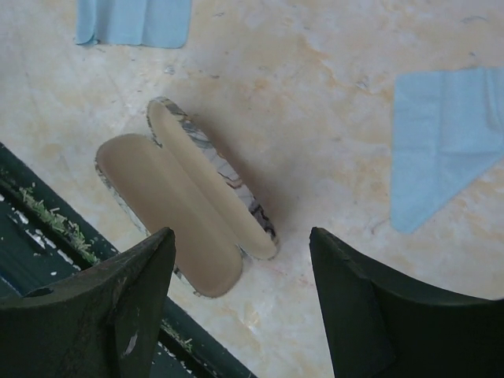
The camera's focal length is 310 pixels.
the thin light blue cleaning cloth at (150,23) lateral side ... left
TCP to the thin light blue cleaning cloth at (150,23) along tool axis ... 0.213 meters
